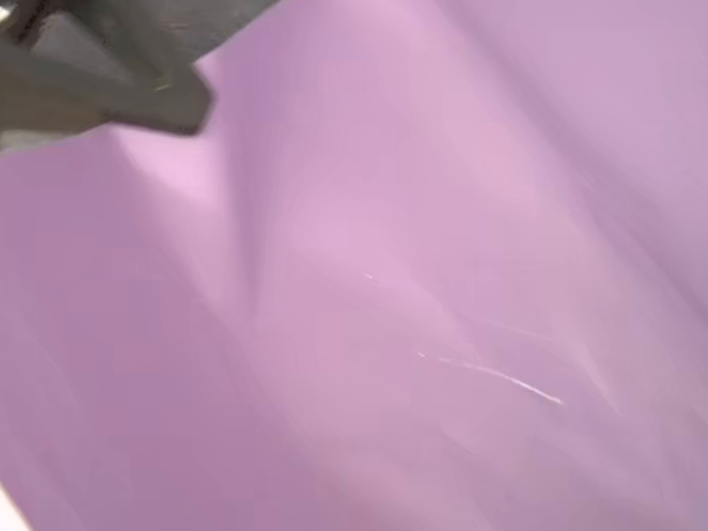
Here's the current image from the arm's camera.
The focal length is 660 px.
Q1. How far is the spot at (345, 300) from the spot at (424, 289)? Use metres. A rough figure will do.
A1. 0.03 metres

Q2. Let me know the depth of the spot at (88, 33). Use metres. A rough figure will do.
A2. 0.19 metres

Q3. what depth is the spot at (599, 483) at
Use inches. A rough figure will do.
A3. 10 inches

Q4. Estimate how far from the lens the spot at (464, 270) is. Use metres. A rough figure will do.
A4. 0.28 metres

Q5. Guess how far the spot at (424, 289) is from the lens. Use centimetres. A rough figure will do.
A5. 27 centimetres

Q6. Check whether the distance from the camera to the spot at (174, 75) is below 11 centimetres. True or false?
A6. False

